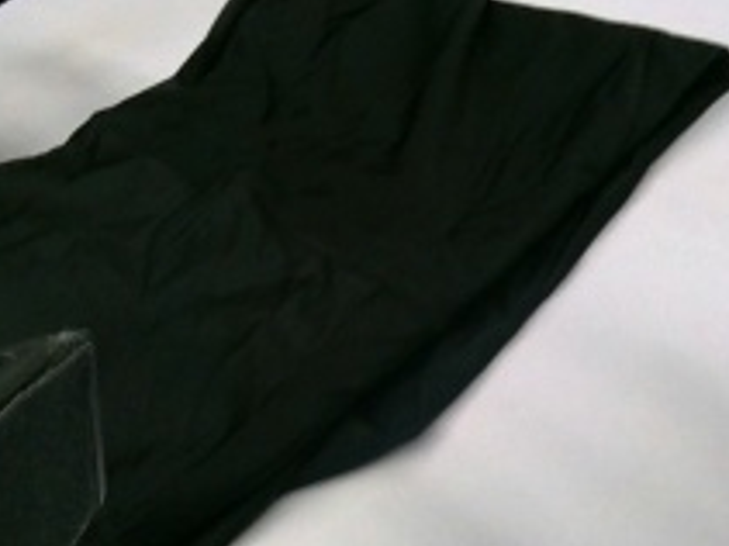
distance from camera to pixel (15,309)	257 millimetres
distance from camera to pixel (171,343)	231 millimetres
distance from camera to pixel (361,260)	227 millimetres
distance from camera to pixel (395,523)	183 millimetres
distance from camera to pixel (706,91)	245 millimetres
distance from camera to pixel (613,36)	269 millimetres
